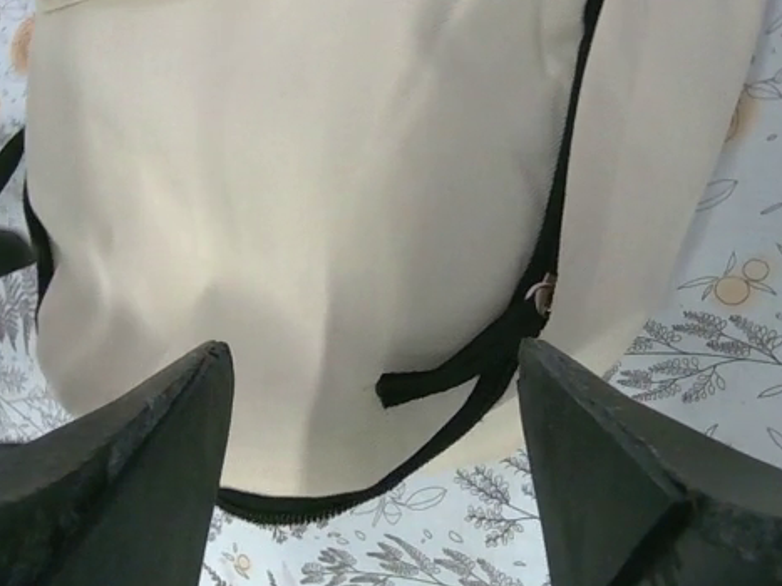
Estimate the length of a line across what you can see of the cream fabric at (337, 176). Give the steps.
Actual size ≈ 25.8 cm
Endpoints: (29, 176), (707, 176)
Size in pixels = 707 − 29 = 678 px
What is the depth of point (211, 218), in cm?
22.9
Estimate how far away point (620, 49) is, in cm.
20.8
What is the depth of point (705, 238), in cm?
27.2
